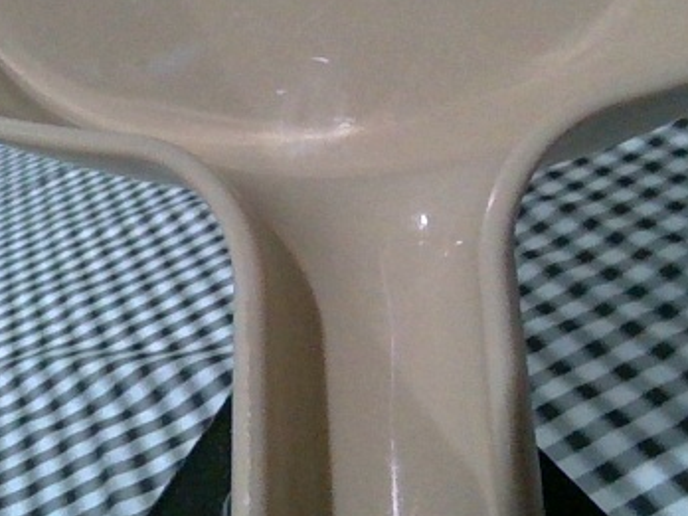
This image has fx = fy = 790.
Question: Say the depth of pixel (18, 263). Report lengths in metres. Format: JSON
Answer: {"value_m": 0.665}

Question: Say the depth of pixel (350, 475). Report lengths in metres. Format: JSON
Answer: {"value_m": 0.082}

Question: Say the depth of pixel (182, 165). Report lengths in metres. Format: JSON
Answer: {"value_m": 0.088}

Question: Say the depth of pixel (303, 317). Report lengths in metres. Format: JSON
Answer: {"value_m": 0.088}

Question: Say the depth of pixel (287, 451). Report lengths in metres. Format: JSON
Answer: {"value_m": 0.077}

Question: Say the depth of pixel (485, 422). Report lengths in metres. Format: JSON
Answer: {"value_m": 0.077}

